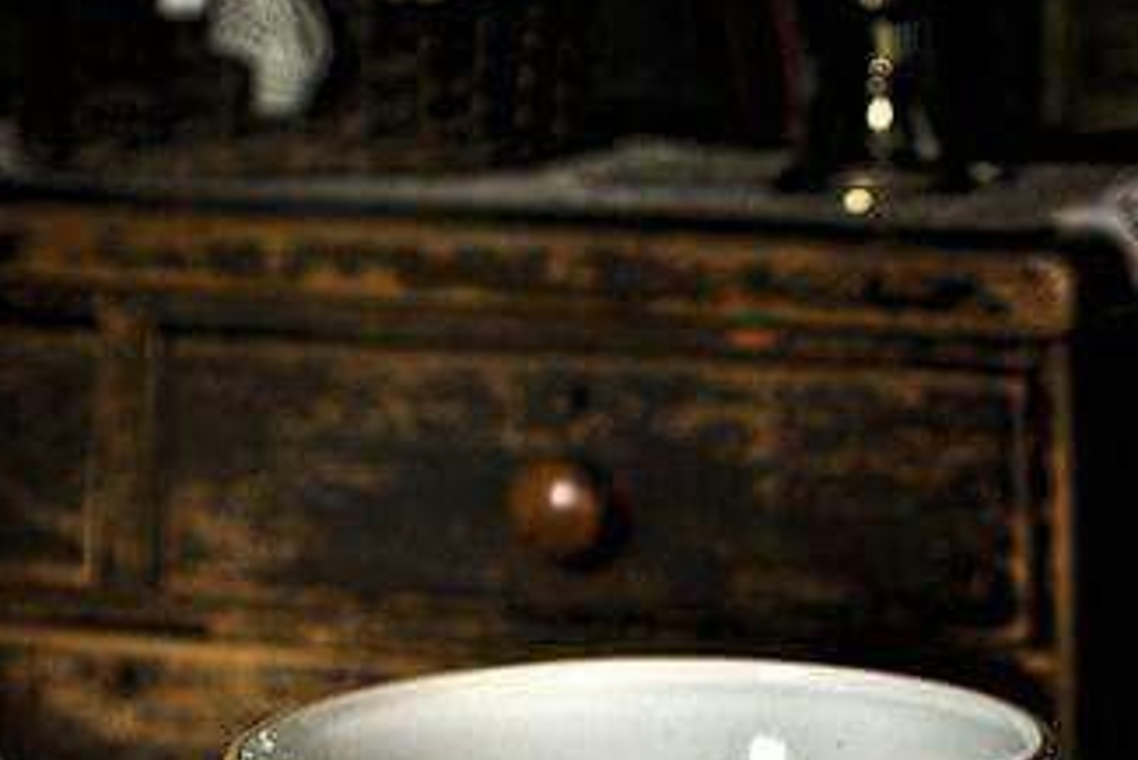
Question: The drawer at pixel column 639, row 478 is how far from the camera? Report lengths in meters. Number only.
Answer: 3.354

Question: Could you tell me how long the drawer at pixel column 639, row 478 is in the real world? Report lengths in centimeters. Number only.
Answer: 52.1

